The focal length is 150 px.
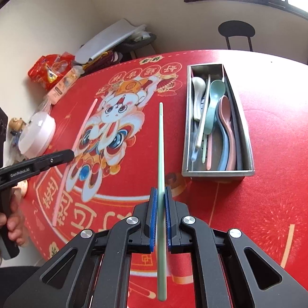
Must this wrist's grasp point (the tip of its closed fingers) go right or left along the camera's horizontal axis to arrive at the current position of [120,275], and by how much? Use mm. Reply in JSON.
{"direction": "left", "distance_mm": 20}

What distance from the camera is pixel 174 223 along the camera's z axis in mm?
76

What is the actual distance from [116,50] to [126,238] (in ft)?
3.800

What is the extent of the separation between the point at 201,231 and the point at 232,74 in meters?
0.385

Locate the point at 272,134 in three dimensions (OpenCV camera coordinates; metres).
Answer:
(0.210, -0.037, 0.198)

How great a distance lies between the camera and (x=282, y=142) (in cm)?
18.3

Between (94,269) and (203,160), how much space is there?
209mm

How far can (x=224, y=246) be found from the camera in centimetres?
6.0

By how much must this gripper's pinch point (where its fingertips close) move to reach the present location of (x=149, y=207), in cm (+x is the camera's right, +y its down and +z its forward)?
(-0.9, -0.5, -3.7)

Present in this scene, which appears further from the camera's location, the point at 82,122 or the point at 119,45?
the point at 119,45

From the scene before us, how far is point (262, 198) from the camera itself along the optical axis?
0.531 feet

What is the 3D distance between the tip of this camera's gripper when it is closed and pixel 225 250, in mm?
78

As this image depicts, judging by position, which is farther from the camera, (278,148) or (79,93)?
(79,93)

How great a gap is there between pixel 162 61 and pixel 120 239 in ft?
1.769

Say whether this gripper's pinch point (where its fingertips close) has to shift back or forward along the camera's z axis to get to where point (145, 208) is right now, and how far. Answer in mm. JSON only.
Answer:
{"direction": "back", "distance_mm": 34}

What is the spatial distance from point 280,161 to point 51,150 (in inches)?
24.99

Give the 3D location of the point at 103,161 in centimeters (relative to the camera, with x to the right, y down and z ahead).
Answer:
(-11.0, 1.6, 30.8)

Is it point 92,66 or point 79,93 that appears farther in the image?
point 92,66

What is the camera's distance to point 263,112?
0.223 meters

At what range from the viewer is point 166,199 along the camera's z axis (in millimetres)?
99

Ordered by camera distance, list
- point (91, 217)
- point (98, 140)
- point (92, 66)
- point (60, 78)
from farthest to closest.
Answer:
1. point (92, 66)
2. point (60, 78)
3. point (98, 140)
4. point (91, 217)

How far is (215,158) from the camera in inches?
8.66

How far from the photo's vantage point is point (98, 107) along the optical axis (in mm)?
437

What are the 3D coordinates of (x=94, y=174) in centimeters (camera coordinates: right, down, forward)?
(-13.1, 4.5, 30.1)

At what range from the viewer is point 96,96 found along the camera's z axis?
48.4 centimetres

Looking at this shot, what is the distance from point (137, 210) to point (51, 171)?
1.401 ft

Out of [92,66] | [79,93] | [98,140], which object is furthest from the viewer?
[92,66]
